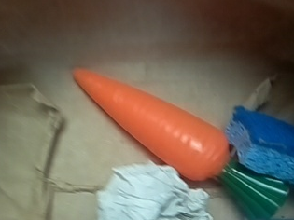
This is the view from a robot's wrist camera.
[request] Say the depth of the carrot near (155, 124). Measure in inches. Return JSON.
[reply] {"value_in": 6.1}
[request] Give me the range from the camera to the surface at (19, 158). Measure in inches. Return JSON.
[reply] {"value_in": 6.2}
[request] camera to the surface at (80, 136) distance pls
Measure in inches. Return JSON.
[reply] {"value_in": 6.6}
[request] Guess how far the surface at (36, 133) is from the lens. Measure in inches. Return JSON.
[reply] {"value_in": 6.3}
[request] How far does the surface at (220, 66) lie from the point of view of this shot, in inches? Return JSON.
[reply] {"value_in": 7.2}
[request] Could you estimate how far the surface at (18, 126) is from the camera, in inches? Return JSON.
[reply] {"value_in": 6.4}
